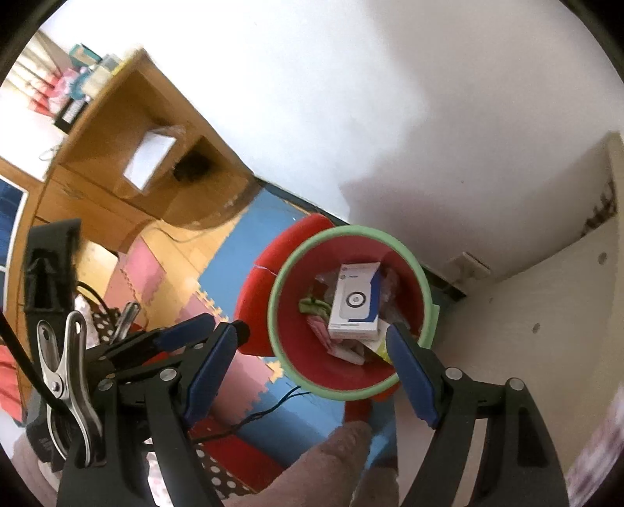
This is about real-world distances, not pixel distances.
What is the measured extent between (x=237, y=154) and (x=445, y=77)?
0.762m

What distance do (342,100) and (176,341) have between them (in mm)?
322

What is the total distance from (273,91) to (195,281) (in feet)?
2.978

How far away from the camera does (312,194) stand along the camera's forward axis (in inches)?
27.46

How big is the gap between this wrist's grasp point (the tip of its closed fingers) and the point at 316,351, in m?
0.319

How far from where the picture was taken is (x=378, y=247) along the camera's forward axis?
374 millimetres

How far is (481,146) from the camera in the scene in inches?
7.21

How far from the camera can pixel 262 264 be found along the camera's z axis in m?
0.374

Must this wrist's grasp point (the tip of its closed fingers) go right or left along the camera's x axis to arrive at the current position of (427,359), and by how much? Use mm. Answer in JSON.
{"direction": "right", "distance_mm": 44}

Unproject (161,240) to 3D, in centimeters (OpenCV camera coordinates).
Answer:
(-83.9, -11.4, 114.3)

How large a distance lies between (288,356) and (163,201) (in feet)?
3.351

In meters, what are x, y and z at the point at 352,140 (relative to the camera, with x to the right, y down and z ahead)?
(0.061, -0.185, 0.332)

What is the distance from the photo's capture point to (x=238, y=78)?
0.314 m

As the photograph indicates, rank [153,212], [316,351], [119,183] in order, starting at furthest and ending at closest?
[153,212] → [119,183] → [316,351]

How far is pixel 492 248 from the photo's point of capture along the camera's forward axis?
32.1cm

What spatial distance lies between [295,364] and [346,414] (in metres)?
0.504

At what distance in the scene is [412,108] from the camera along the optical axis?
0.671ft

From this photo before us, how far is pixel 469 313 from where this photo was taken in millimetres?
416

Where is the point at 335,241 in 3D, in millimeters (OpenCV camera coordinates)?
(34, -30, 366)

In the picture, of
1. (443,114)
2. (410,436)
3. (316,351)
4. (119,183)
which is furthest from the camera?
(119,183)

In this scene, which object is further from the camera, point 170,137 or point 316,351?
point 170,137

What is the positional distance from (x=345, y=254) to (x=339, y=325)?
124mm

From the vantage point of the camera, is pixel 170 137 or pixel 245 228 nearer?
pixel 170 137

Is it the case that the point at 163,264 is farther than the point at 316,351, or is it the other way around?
the point at 163,264

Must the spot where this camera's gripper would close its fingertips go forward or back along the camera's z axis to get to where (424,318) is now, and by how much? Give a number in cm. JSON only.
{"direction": "forward", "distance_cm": 13.7}

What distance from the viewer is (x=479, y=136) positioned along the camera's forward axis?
0.570 feet

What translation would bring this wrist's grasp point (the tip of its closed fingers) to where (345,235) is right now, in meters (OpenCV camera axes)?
(0.046, -0.074, 0.216)
